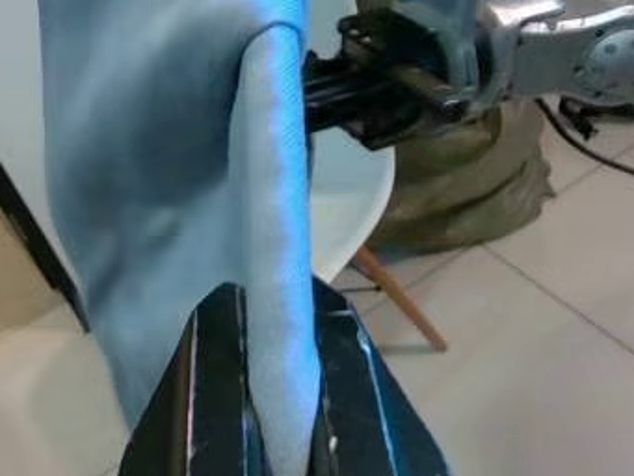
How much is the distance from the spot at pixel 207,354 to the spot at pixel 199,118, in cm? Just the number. 5.1
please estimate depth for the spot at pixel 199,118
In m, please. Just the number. 0.119
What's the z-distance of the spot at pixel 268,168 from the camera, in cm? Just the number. 9.0
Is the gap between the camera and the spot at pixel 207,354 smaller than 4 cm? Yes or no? No.
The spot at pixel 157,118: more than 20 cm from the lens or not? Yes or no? No.
